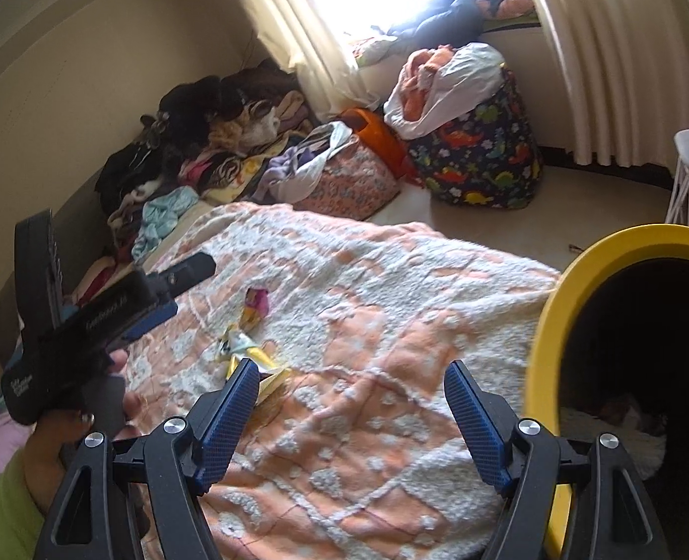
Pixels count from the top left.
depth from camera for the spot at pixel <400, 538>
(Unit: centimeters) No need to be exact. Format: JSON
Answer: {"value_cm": 13}
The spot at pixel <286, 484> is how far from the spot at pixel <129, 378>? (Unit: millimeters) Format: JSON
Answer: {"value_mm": 337}
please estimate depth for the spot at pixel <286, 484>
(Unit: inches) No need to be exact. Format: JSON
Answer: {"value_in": 7}
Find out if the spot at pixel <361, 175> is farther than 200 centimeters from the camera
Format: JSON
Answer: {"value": false}
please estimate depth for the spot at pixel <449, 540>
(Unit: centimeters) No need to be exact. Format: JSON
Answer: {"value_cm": 12}
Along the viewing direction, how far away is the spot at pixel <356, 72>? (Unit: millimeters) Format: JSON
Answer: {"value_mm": 1338}
